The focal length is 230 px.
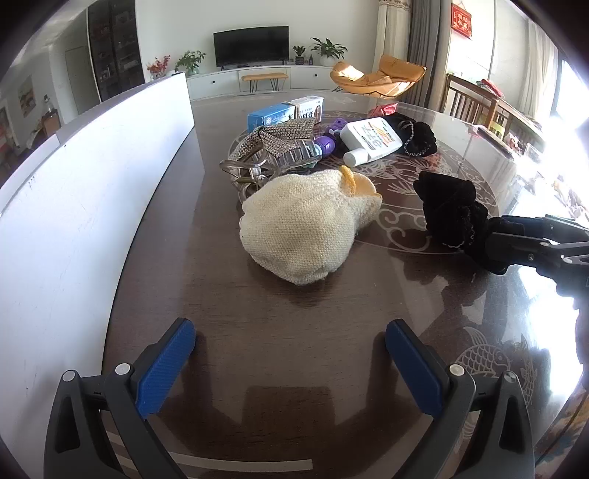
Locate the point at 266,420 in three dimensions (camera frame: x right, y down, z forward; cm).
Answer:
(-1.1, 7.9, 8.8)

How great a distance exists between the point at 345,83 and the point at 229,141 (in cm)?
186.3

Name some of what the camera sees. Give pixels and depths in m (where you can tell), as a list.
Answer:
- white board (92,177)
- rhinestone hair clip (272,151): 0.140 m
- cream knitted hat (306,228): 0.110 m

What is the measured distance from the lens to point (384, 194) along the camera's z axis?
7.46 inches

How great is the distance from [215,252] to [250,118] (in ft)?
0.507

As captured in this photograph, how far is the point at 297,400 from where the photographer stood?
94 millimetres

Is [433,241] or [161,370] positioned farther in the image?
[433,241]

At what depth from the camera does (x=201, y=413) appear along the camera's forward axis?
88mm

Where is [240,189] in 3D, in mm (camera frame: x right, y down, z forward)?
(-38, -52, 171)

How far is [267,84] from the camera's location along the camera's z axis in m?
2.071

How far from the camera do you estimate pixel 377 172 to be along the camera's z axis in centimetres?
21.2

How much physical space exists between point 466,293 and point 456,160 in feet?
0.846

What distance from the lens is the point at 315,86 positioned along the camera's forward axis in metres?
2.141

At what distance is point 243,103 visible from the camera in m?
0.387

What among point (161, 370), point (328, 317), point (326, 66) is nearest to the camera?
point (161, 370)

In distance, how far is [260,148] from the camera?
15.6cm

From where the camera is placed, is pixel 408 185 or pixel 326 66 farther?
pixel 326 66

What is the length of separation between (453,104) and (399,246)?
2656 millimetres
